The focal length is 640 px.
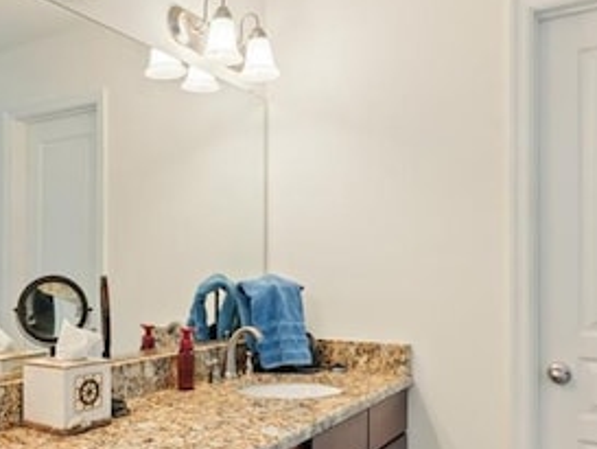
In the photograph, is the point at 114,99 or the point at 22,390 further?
the point at 114,99

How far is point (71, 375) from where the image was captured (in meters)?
1.36

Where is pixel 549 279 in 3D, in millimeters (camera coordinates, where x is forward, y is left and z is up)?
(2219, -797, -184)

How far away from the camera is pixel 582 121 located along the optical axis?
7.26 feet

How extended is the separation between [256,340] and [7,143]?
3.68 ft

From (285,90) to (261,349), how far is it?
1.03 metres

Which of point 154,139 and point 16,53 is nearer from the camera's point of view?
point 16,53

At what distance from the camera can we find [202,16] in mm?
2303

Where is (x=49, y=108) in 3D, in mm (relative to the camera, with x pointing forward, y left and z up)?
(1664, 672, 310)

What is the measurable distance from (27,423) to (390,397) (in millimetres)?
1181

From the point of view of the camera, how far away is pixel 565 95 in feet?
7.36

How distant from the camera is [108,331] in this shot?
5.78 ft

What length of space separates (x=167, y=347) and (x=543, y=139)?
4.61 ft

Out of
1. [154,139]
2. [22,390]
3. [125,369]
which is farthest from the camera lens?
[154,139]

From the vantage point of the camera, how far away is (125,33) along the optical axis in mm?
1925

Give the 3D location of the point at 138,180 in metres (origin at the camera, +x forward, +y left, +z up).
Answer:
(2.03, 0.52, 0.14)

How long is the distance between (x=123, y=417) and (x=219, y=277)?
83cm

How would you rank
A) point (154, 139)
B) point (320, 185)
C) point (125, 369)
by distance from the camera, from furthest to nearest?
point (320, 185) → point (154, 139) → point (125, 369)

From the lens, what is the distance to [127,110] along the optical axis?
197cm

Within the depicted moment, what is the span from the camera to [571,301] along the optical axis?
7.18 ft

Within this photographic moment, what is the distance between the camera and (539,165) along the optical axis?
224 cm

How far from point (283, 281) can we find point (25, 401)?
114 centimetres
